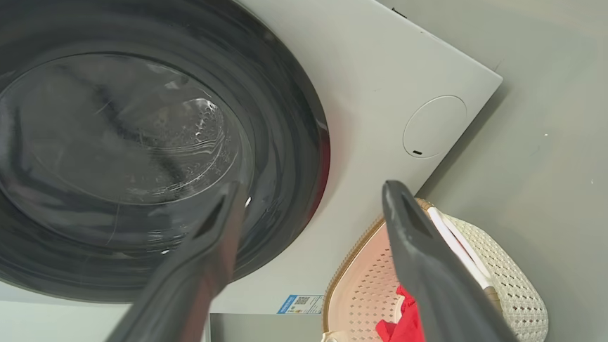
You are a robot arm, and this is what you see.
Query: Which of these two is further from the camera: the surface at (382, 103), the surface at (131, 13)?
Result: surface at (382, 103)
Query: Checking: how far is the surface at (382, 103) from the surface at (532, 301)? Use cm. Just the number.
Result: 30.0
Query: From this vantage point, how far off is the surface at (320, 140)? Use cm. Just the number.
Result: 43.9
